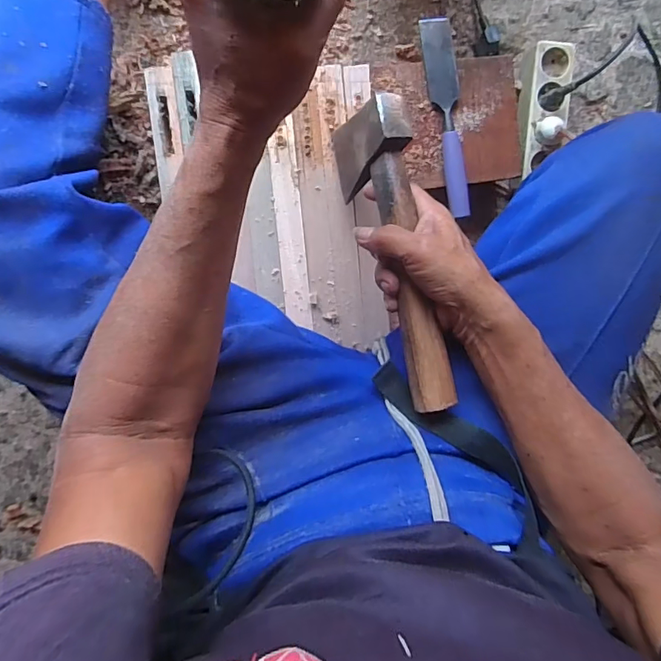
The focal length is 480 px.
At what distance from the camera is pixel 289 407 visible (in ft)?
1.354

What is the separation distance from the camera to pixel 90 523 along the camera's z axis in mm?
263

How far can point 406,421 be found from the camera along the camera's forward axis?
15.86 inches

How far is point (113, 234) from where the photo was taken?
0.410 metres

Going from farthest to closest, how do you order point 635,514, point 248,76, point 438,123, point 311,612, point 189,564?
point 438,123 > point 189,564 > point 635,514 > point 311,612 > point 248,76

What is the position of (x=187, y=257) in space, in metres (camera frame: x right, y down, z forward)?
(-0.086, -0.048, 0.290)

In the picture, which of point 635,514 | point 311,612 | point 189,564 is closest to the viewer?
point 311,612

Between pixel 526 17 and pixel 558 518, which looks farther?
pixel 526 17

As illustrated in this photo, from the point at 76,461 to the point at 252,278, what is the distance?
26.8 cm

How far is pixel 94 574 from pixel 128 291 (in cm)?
14.6

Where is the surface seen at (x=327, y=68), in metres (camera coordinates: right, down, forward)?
(-0.003, -0.280, 0.467)

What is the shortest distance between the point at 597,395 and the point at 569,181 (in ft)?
0.615

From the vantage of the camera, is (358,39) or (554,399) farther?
(358,39)

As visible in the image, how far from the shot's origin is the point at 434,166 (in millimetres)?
570

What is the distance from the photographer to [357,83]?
18.58 inches

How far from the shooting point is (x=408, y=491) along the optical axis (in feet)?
1.211

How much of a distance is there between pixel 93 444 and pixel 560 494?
0.329 m

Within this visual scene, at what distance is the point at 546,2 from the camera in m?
0.581

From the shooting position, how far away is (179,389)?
0.330 meters

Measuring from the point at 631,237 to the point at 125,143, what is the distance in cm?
52.7

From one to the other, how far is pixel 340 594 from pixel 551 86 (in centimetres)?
61.0

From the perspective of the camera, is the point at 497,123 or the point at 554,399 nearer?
the point at 554,399

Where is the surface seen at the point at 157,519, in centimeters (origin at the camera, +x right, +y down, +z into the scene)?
(-9.6, 10.0, 29.5)
